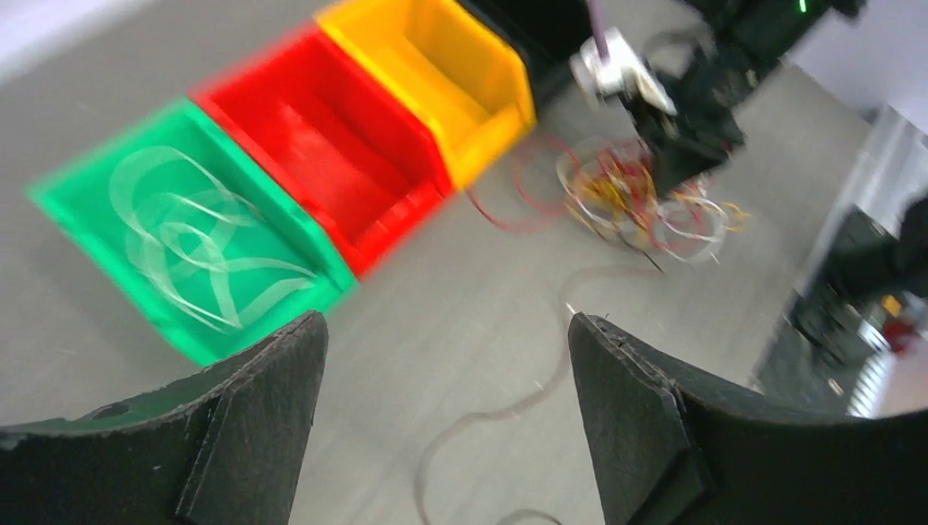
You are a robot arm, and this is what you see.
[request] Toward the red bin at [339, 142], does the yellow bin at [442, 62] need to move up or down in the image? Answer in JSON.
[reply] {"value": "down"}
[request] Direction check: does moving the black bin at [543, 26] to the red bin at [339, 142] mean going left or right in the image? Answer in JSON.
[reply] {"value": "left"}
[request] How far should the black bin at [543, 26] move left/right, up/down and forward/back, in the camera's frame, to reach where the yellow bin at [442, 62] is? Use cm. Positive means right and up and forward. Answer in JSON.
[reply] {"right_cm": -11, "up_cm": -6, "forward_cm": -4}
